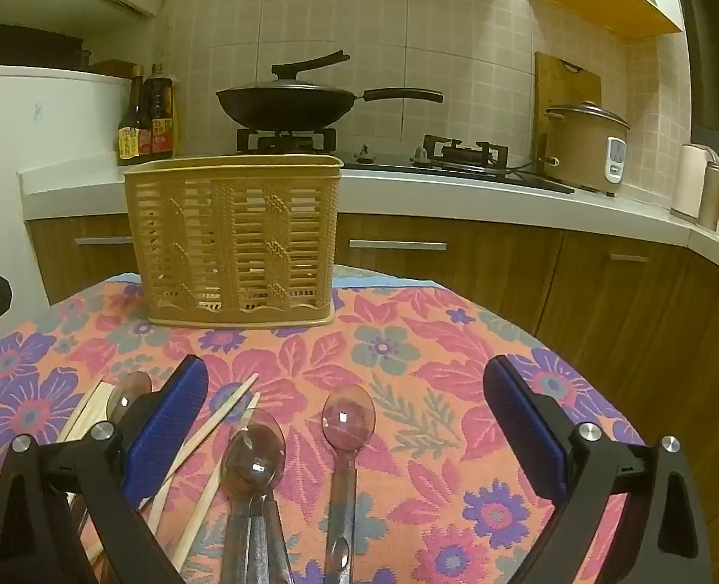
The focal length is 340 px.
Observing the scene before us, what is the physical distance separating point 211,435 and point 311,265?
0.523 ft

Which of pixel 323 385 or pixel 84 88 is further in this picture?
pixel 84 88

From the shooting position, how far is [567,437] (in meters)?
0.07

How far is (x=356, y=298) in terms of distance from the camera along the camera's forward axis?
35.9 centimetres

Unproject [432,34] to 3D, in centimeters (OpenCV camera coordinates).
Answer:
(23.6, -78.8, 80.3)

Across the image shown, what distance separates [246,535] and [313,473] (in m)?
0.06

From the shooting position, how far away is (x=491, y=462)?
0.601 feet

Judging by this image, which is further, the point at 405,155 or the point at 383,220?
the point at 405,155

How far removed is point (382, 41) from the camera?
0.81 meters

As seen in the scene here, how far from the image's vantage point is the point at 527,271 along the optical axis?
1.752 feet

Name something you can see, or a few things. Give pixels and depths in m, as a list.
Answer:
- utensil basket [238, 240]: 0.256 m
- flowered cloth [405, 351]: 0.285 m

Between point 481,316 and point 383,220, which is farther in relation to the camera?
point 383,220

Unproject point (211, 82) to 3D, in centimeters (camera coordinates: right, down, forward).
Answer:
(-45.4, -63.7, 81.6)

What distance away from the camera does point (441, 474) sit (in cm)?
17.7

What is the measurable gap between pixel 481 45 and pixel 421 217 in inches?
32.47

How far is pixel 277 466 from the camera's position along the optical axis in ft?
0.54

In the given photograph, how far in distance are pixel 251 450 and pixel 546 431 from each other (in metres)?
0.15

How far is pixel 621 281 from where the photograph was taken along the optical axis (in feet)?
1.85
